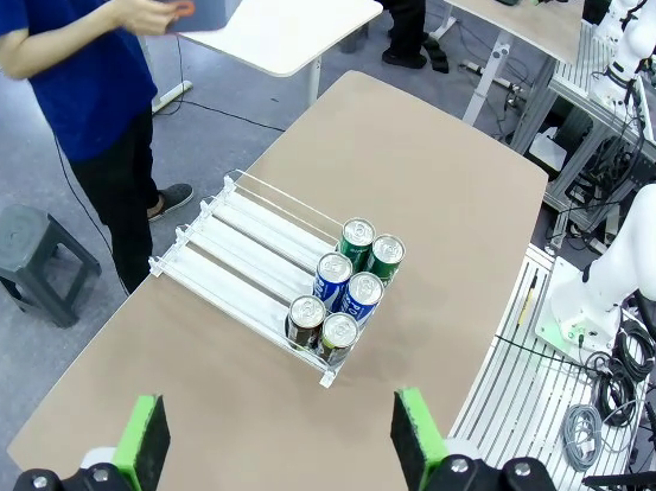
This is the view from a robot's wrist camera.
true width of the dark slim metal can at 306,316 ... 2.0 inches
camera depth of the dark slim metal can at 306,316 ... 23.8 inches
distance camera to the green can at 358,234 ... 25.5 inches
